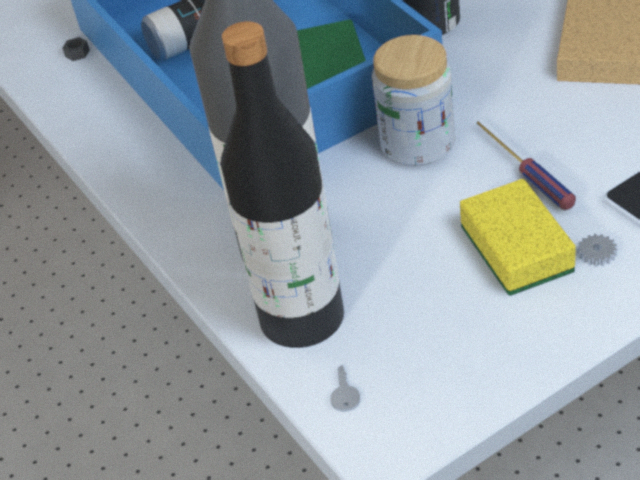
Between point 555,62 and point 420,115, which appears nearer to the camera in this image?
point 420,115

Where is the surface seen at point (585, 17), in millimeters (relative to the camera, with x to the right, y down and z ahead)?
(280, -234, 1297)

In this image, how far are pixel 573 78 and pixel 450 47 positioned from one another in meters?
0.15

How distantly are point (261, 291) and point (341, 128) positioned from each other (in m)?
0.28

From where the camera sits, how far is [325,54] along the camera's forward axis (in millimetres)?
1295

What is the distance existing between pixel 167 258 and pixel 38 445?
79.2 cm

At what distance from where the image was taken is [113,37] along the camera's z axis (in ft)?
4.37

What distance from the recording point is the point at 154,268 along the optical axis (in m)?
1.17

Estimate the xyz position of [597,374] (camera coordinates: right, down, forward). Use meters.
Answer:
(0.229, 0.111, 1.018)

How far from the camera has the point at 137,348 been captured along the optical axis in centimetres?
195.7

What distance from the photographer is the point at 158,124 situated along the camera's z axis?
1.31 metres

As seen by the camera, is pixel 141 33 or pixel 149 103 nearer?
pixel 149 103

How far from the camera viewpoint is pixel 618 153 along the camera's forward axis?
1183mm

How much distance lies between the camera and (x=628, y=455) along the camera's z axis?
5.565 ft

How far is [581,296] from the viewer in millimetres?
1060

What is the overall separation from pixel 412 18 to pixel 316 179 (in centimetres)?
36.6

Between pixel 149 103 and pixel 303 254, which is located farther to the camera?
pixel 149 103
